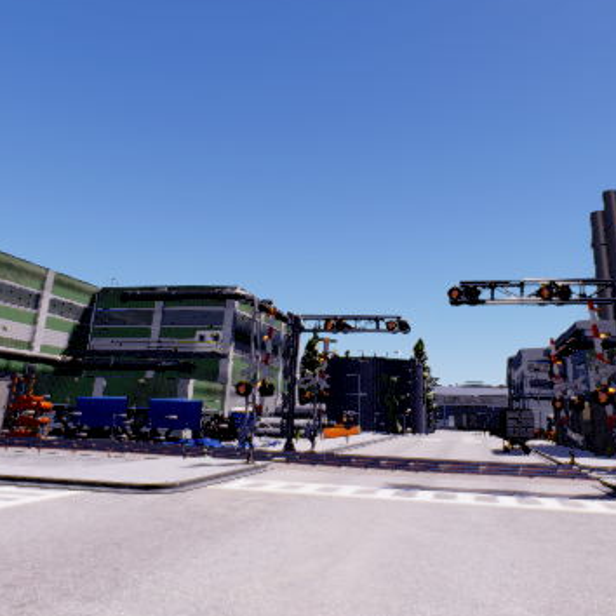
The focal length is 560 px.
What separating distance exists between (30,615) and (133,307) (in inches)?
2209

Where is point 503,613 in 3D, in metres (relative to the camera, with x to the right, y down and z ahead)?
(2.80, 4.24, 8.27)

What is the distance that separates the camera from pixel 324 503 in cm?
1795

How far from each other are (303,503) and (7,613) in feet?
35.0

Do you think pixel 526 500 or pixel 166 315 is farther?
pixel 166 315

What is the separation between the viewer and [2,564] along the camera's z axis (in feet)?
34.1

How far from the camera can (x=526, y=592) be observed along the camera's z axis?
9.25 meters

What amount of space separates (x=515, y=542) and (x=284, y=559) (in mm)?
5492

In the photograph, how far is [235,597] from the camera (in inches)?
347

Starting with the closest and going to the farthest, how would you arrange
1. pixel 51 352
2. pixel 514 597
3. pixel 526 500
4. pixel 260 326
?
pixel 514 597
pixel 526 500
pixel 51 352
pixel 260 326

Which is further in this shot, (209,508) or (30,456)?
(30,456)

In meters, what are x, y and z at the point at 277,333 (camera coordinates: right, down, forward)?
(-3.63, 2.89, 72.98)

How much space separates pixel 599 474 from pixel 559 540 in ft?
54.2

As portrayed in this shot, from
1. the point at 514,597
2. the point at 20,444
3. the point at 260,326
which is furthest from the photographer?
the point at 260,326

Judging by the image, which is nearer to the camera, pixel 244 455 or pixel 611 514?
pixel 611 514

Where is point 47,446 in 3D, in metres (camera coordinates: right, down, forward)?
(-14.25, 7.41, 33.22)

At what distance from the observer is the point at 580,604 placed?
869 cm

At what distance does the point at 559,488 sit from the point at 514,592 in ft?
54.1

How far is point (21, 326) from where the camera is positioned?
2095 inches

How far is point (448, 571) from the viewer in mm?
10420

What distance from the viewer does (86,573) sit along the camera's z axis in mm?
9965

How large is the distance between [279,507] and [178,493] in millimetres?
4124

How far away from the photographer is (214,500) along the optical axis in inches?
713
